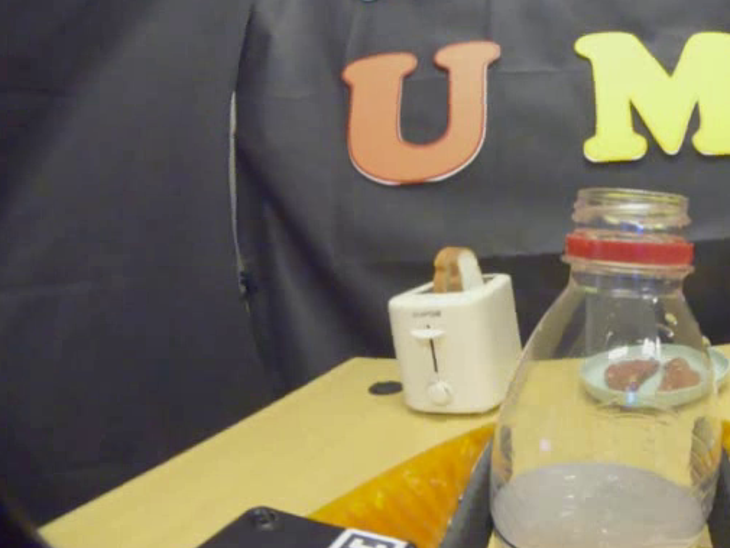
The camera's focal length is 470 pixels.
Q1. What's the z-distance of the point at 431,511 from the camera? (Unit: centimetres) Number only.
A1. 9.5

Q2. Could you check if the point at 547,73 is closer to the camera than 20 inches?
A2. no

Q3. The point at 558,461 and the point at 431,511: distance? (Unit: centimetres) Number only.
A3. 3.3

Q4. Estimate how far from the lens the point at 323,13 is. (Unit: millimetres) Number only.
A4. 935

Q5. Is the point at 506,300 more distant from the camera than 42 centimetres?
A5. yes

